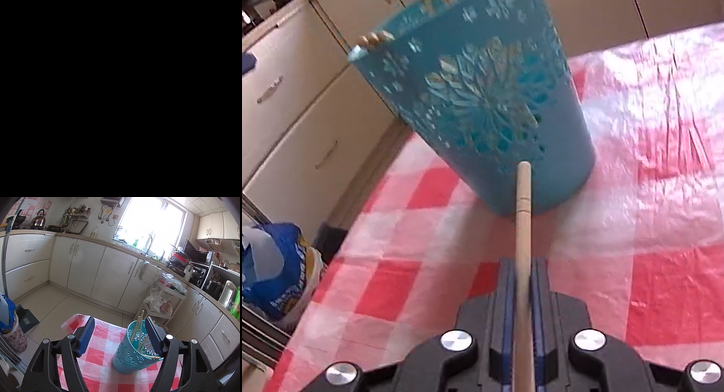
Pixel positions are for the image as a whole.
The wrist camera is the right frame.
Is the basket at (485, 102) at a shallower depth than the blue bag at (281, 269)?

yes

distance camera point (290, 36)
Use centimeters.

120.2 cm

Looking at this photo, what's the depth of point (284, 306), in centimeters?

68.9 cm

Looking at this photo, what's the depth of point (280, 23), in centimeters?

115.7 cm

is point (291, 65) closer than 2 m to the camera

yes

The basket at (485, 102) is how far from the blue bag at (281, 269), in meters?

0.669 m

